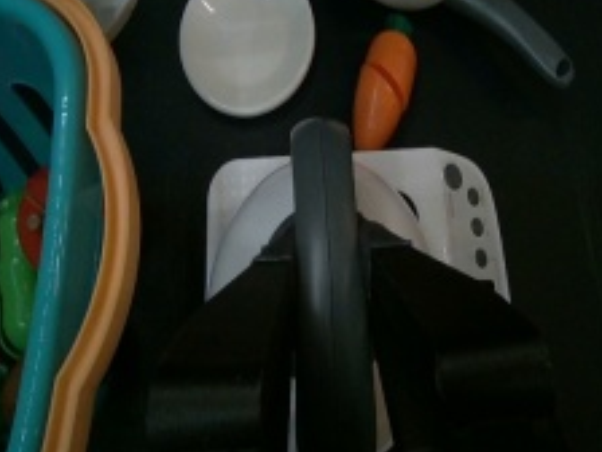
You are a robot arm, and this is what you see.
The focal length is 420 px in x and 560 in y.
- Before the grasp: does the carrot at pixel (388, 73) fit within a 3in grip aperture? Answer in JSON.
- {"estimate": true}
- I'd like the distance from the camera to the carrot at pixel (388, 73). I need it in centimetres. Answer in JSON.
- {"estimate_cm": 27.3}
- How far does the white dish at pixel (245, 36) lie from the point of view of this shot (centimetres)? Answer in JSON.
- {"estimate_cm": 30.9}
